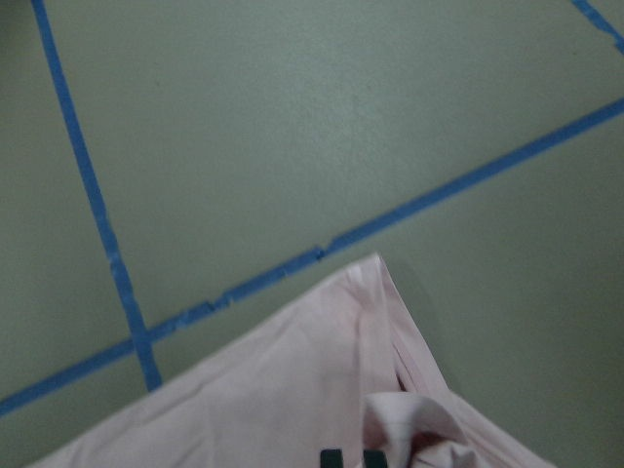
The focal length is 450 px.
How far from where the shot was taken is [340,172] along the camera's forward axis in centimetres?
31.8

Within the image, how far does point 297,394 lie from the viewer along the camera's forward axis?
0.27 meters

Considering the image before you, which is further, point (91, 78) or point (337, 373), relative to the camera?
point (91, 78)

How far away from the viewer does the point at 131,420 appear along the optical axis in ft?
0.88

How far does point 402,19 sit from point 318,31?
68 millimetres

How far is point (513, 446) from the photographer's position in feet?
0.81

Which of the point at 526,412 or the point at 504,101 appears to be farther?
the point at 504,101

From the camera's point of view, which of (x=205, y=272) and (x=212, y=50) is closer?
(x=205, y=272)

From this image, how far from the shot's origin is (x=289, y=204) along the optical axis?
31.3cm

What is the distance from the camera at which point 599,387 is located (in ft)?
0.83

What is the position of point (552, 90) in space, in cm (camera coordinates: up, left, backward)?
(10.3, -17.3, -32.5)

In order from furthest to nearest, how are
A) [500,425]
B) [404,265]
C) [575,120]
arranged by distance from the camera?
[575,120] > [404,265] > [500,425]

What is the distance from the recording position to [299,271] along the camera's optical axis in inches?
11.63

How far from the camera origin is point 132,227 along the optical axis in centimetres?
31.9

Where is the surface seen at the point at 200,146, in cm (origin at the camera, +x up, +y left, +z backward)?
(6.4, 8.5, -33.8)

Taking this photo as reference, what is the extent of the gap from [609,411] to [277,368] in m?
0.19

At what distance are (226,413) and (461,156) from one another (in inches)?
8.94

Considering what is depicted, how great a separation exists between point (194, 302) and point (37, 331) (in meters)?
0.10

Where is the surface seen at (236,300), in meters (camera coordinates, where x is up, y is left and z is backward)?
(-0.044, 0.050, -0.293)

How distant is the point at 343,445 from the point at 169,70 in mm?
307

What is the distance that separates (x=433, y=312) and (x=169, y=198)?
7.79 inches

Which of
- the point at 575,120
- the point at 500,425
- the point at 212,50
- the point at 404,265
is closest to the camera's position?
the point at 500,425

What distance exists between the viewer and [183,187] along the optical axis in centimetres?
32.7
